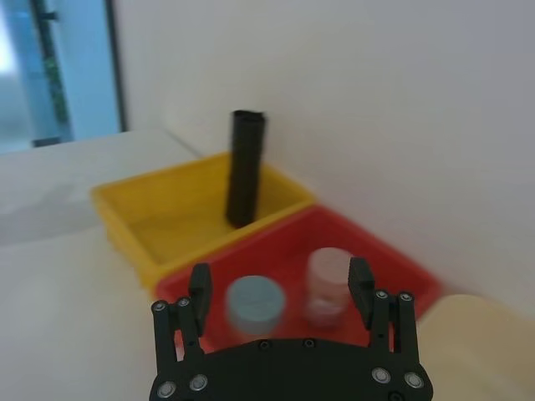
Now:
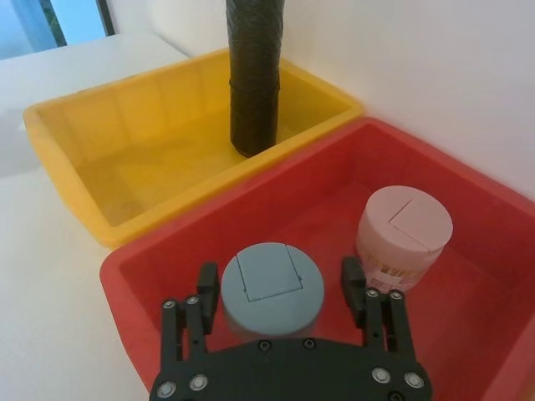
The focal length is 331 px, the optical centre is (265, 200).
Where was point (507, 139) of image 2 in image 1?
[393, 223]
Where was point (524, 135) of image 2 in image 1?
[401, 221]
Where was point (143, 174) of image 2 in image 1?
[162, 236]
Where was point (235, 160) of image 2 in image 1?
[228, 230]
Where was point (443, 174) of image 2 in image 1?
[360, 242]
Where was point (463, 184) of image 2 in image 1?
[371, 249]
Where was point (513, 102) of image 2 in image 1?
[393, 202]
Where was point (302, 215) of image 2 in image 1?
[273, 268]
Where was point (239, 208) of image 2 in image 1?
[234, 258]
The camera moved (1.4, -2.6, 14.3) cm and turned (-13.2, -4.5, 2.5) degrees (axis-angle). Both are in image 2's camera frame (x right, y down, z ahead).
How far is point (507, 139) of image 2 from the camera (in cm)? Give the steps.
Match in image 1: (393, 223)
Lens distortion: small
Corrected for the turn = (393, 223) rotated by (13.2, 4.5, -2.5) degrees = (425, 139)
Disparity in x = 425 - 507 = -82 px
Pixels from centre = 425 - 265 = 160 px
Depth = (focal length * move right - pixels from centre * move ahead) / disparity = (331 * 1.4 - 160 * 14.3) / (-82) = (463.4 - 2288) / (-82) = -1824.6 / (-82) = 22.3 cm
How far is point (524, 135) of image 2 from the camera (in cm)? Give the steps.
Match in image 1: (401, 221)
Lens distortion: small
Corrected for the turn = (401, 221) rotated by (13.2, 4.5, -2.5) degrees = (434, 137)
Disparity in x = 434 - 524 = -90 px
Pixels from centre = 434 - 265 = 169 px
Depth = (focal length * move right - pixels from centre * move ahead) / disparity = (331 * 1.4 - 169 * 14.3) / (-90) = (463.4 - 2416.7) / (-90) = -1953.3 / (-90) = 21.7 cm
